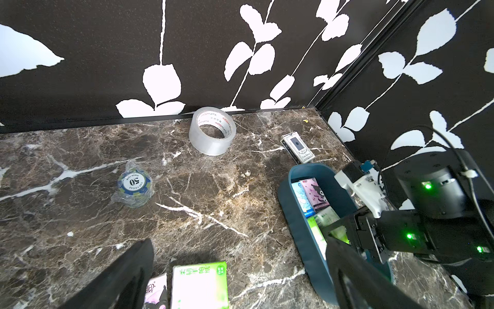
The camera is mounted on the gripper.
To grab the white gadget @ column 297, row 147, do I steer left or right? -> I'd say right.
How far away does the white gadget @ column 297, row 147 sit from the point where this was shot (mm)? -> It's 498 mm away.
